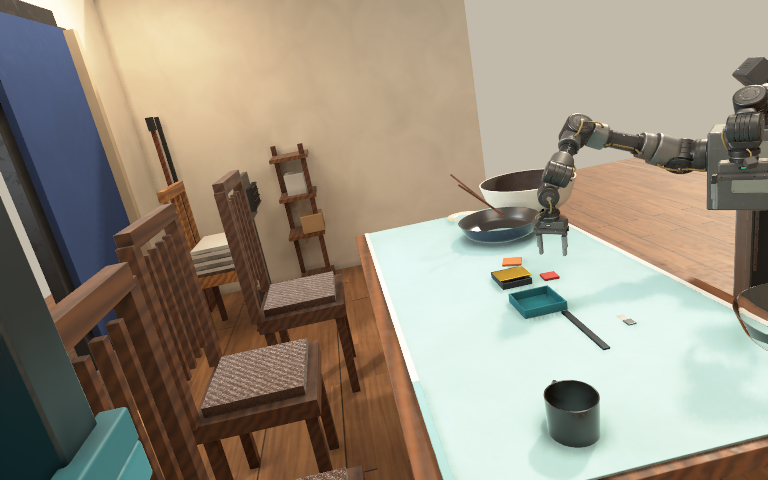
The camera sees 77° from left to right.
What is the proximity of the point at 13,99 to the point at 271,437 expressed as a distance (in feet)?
6.729

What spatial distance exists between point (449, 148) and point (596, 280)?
277.1 cm

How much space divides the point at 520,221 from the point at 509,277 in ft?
2.302

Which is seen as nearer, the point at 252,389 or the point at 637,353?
the point at 637,353

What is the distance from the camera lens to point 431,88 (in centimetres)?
413.1

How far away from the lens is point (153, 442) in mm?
1127

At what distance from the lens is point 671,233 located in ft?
12.645

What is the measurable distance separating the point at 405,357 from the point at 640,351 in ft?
2.059

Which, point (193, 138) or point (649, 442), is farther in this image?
point (193, 138)

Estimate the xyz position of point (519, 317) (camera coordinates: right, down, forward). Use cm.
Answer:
(42.9, 24.5, 154.4)

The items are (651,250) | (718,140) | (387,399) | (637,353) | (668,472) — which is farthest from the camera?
(651,250)

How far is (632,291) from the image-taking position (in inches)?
61.82

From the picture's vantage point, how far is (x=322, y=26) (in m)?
3.896

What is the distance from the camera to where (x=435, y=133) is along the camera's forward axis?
423.9 cm

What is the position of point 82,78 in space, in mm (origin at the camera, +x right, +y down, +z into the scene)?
(-1968, -1054, 3182)

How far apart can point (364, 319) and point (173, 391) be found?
2.223 m

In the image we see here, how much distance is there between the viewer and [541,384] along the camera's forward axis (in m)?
1.207

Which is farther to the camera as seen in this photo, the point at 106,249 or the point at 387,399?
the point at 106,249

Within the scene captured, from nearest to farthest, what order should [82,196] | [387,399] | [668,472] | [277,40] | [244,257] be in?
1. [668,472]
2. [244,257]
3. [387,399]
4. [82,196]
5. [277,40]

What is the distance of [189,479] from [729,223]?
419.0 centimetres

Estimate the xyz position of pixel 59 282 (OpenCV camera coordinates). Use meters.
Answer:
(-1.668, 0.218, 2.506)

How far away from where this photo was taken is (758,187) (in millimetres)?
1588

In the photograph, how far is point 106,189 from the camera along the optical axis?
309.1cm
